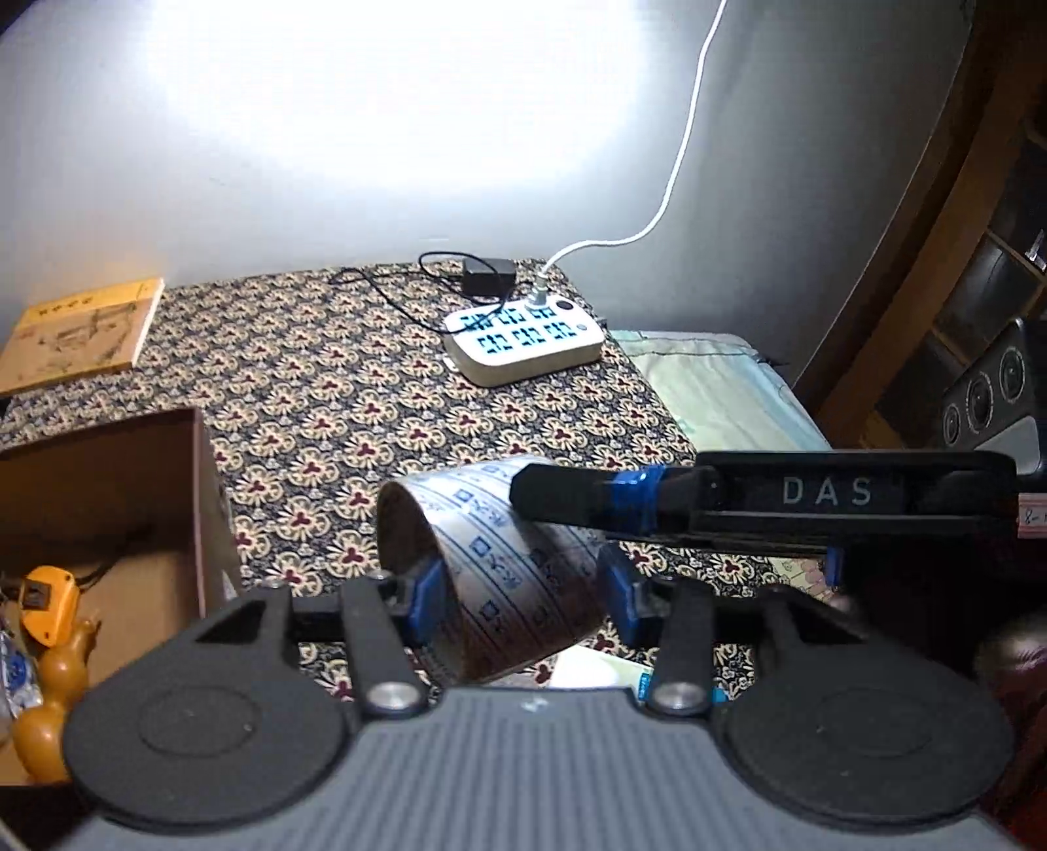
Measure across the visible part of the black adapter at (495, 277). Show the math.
Real size ≈ 6.7 cm
Edges: (461, 276), (515, 279)
Size in the image = √((515 − 461)² + (279 − 276)²) = 54 px
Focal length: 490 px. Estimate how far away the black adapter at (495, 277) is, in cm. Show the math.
Depth = focal length × real size / size in the image = 490 × 6.7 / 54 = 60.8 cm
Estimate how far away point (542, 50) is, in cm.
47.2
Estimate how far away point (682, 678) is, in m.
0.063
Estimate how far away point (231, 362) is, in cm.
42.8
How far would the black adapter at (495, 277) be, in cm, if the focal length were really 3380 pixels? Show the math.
Depth = focal length × real size / size in the image = 3380 × 6.7 / 54 = 419.4 cm
